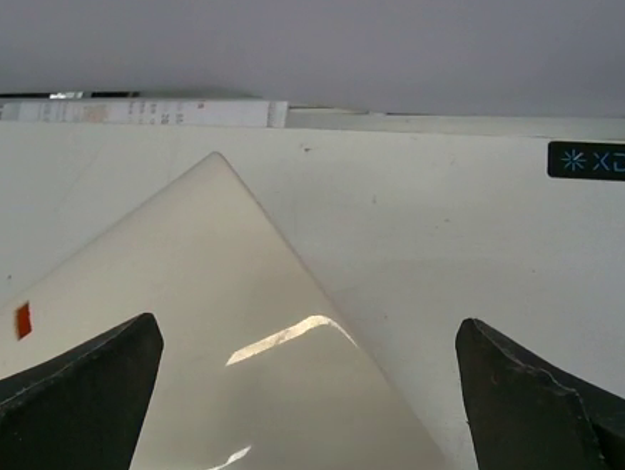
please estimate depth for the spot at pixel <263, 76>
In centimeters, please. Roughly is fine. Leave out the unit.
53
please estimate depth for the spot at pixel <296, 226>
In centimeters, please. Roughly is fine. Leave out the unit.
49
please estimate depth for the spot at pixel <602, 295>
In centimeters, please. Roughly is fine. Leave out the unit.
41
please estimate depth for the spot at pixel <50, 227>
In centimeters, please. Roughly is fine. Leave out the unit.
54
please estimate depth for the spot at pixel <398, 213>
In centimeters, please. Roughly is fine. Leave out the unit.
48
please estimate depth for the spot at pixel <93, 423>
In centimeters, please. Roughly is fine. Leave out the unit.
11
